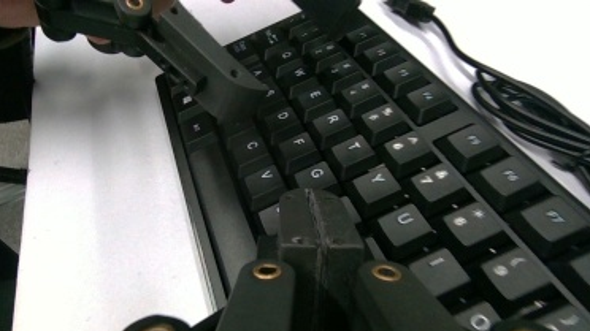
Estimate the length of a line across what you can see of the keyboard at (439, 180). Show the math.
Physical span ~ 17.6 cm
Endpoints: (170, 130), (588, 209)
Span in pixels = sqrt((588 - 170)**2 + (209 - 130)**2) = 425 px
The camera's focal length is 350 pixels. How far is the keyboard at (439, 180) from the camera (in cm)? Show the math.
Distance = focal length * physical span / span in pixels = 350 * 17.6 / 425 = 14.5 cm
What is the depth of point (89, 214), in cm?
18.0
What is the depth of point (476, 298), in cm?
10.4
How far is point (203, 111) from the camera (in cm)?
17.9
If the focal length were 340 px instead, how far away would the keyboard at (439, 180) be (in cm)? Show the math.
Distance = focal length * physical span / span in pixels = 340 * 17.6 / 425 = 14.1 cm
